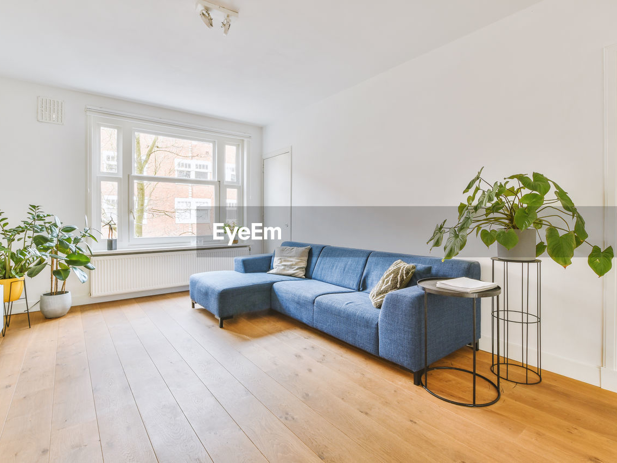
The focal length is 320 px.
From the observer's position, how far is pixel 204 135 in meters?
4.79

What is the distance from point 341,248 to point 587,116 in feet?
7.44

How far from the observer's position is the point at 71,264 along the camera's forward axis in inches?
124

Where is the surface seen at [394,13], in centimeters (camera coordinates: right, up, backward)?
(64, 162, -239)

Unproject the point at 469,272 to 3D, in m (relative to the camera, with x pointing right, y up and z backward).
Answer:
(1.24, -0.31, -2.48)

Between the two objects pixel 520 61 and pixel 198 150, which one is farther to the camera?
pixel 198 150

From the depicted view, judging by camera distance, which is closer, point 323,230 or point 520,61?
point 520,61

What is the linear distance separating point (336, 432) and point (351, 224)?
2424mm

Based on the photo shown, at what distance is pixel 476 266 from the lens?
252 centimetres

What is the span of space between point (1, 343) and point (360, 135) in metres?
3.95

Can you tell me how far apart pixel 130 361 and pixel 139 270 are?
1.99 meters

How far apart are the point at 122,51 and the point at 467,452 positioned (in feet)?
12.7

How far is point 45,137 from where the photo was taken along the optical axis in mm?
3599

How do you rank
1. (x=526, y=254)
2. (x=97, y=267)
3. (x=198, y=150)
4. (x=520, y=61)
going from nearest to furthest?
1. (x=526, y=254)
2. (x=520, y=61)
3. (x=97, y=267)
4. (x=198, y=150)

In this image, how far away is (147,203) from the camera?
14.3 feet

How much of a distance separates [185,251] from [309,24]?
3266 mm

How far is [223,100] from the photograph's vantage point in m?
4.12

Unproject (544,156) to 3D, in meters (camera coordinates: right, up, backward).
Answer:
(1.66, 0.53, -2.29)

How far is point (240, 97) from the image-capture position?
4.01 meters

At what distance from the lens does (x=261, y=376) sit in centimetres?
218

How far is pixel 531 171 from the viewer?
7.72 feet

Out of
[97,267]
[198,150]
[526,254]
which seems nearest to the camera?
[526,254]

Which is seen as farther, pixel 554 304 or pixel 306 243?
pixel 306 243
